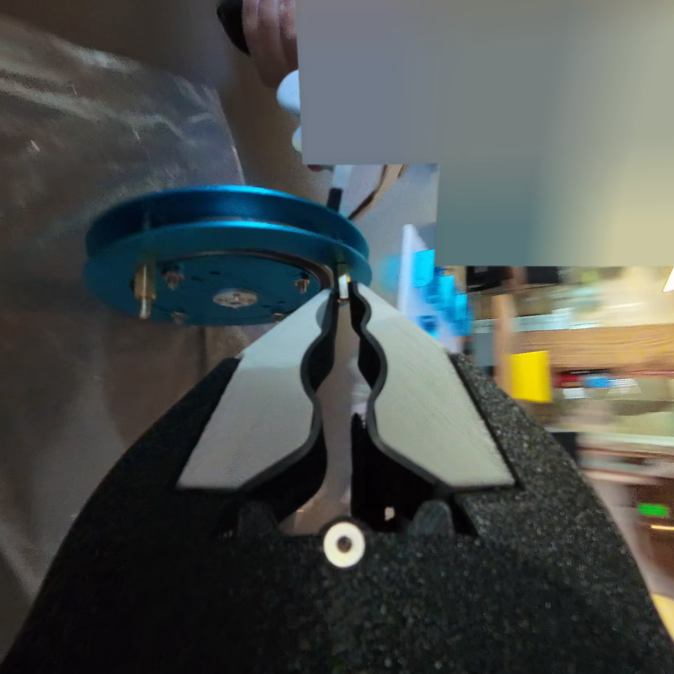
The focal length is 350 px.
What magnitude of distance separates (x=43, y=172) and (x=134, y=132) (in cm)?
5.4

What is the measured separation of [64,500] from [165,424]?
0.12m

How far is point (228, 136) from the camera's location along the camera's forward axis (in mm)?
237

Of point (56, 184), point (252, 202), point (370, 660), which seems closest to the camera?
point (370, 660)

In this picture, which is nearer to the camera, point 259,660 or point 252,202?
point 259,660

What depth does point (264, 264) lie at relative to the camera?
0.437 ft

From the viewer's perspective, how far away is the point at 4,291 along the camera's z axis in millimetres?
141

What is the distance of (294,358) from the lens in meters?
0.10

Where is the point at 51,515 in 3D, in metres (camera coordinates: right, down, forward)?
(-0.119, 0.074, 0.151)

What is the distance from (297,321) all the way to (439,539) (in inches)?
2.85

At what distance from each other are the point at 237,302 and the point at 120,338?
0.06 metres

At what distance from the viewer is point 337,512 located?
1.045 feet

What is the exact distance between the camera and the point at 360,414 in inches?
14.29

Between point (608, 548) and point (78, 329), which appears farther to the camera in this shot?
point (78, 329)

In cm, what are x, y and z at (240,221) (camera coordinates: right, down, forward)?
(-3.1, -3.7, 11.0)

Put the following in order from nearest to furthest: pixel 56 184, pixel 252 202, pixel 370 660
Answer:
pixel 370 660 → pixel 252 202 → pixel 56 184

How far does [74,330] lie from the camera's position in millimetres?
160

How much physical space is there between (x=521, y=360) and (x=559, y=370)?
1244 mm

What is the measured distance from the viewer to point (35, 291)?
0.15 m

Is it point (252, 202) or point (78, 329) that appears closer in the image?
point (252, 202)

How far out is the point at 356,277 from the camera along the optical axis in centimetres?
15.2

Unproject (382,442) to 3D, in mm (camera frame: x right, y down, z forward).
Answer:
(10, 21, 72)
